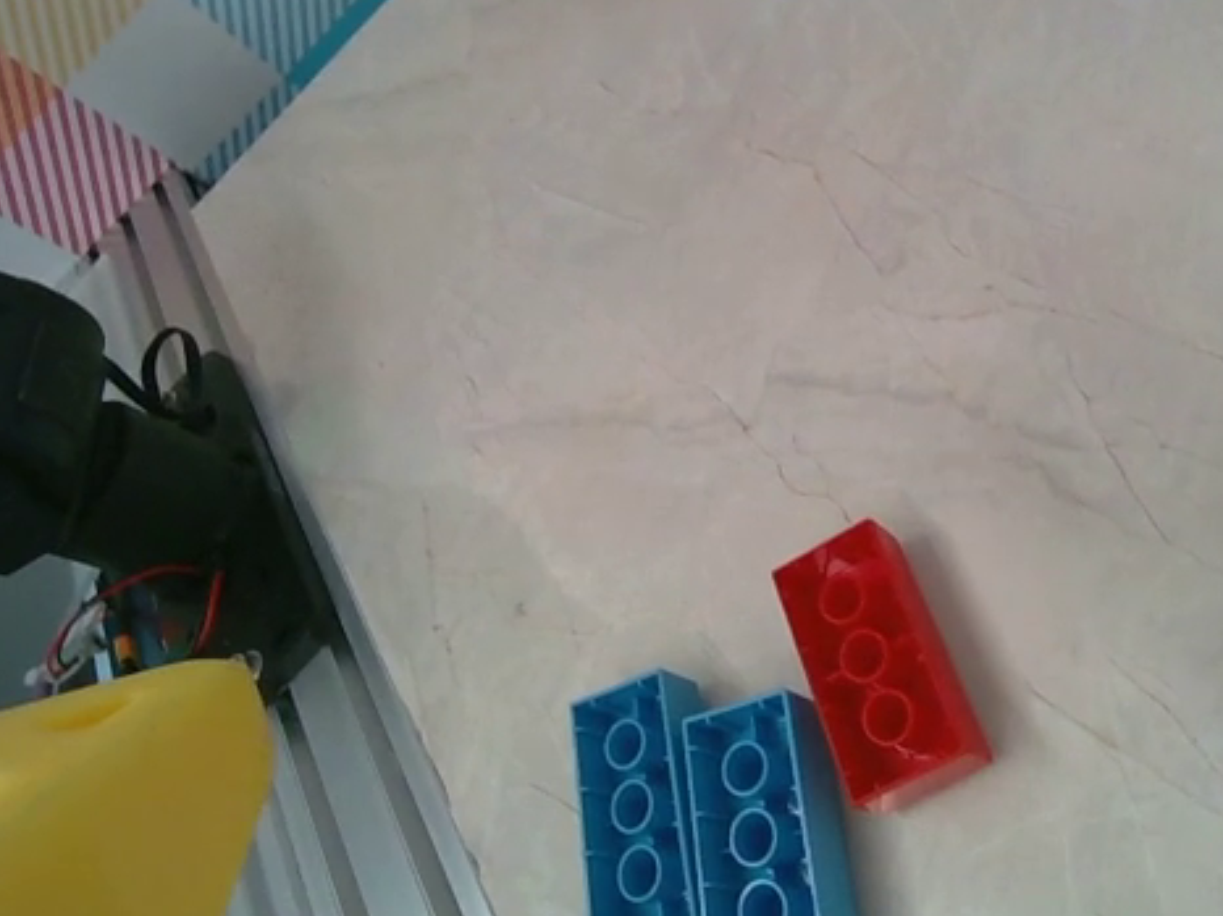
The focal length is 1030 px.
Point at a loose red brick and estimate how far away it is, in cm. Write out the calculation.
Position in the image: (880, 662)
Endpoints: (819, 544), (928, 791)
Apparent size = √((928 − 819)² + (791 − 544)²) = 270 px
Physical size ≈ 6.6 cm
Depth = focal length × physical size / apparent size = 1030 × 6.6 / 270 = 25.2 cm
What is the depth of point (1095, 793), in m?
0.235
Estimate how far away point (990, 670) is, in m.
0.260
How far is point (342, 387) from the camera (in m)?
0.455
